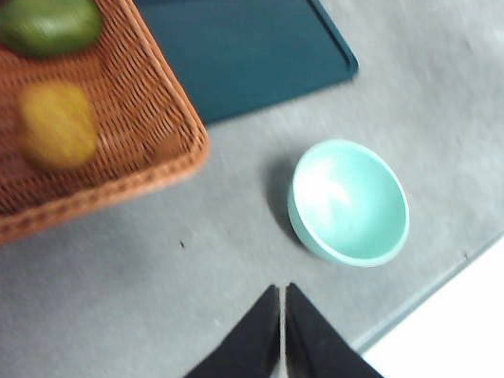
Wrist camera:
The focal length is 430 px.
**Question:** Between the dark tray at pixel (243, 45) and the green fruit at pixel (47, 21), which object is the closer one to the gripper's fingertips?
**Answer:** the green fruit

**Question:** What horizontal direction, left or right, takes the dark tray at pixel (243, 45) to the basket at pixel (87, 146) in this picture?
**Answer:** left

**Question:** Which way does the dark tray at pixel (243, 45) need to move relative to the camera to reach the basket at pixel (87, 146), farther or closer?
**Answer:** closer

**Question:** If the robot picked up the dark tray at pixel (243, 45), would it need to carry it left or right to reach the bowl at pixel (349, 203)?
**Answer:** right

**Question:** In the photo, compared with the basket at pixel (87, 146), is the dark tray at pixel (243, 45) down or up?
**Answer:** up

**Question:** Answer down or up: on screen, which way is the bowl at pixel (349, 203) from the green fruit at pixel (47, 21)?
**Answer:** down

